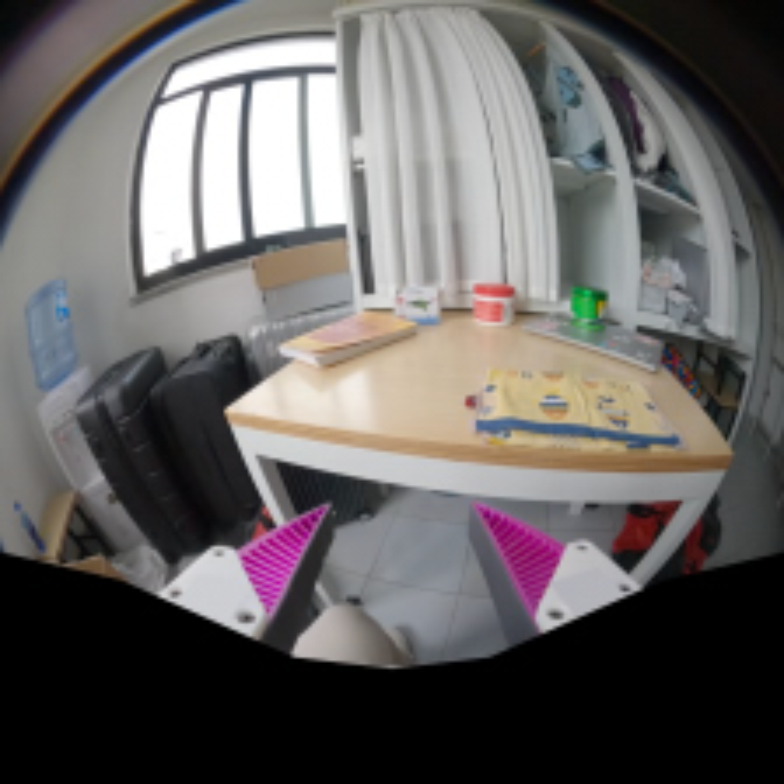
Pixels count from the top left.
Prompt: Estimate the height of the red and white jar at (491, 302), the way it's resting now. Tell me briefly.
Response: Its top is 8.4 cm up.

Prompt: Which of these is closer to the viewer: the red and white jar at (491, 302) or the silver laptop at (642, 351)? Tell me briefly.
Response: The silver laptop is nearer the lens.

